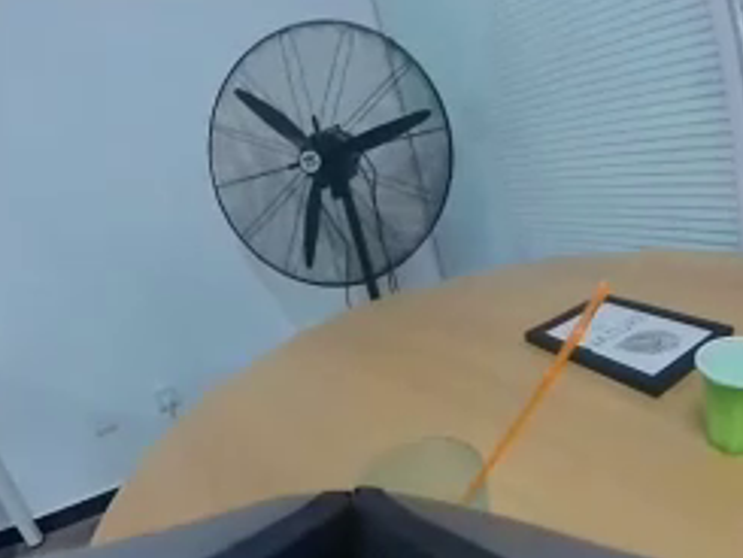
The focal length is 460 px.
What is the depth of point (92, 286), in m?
1.475
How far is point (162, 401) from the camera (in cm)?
160.9
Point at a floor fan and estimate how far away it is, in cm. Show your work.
Location: (332, 125)
Opposite edges: (273, 267), (387, 39)
Size in the image = √((387 − 273)² + (267 − 39)²) = 255 px
Physical size ≈ 75.6 cm
Depth = focal length × physical size ÷ size in the image = 460 × 75.6 ÷ 255 = 136.4 cm
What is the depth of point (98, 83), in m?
1.398
